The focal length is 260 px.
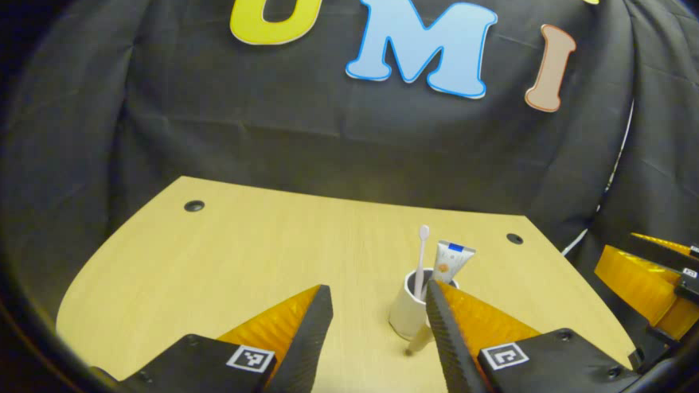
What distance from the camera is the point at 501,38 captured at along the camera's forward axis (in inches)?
19.36

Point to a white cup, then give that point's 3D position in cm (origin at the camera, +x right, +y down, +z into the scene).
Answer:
(408, 313), at (7.7, 18.9, 31.8)

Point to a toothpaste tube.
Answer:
[450,261]

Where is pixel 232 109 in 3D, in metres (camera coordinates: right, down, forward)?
(-0.353, -0.283, 0.655)

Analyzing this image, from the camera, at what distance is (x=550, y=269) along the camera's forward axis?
52.1 centimetres

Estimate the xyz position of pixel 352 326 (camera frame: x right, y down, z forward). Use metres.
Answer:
(-0.001, 0.236, 0.359)

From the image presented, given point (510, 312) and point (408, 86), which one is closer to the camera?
point (510, 312)

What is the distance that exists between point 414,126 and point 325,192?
0.335 meters

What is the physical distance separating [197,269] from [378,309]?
0.339 metres

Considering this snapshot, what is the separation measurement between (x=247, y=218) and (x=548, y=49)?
1.005 m

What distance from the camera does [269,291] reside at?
1.305 feet

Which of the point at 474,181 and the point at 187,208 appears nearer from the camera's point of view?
the point at 187,208

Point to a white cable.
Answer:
(575, 243)

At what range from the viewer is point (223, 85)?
62.3cm

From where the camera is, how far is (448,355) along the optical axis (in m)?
0.082

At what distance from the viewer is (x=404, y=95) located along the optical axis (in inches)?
24.65

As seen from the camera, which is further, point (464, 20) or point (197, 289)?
point (464, 20)

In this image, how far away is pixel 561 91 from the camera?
0.544m

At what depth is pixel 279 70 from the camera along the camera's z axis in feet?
1.990

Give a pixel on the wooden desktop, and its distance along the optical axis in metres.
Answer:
(251,266), 0.444 metres

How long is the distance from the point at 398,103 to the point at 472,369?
682mm
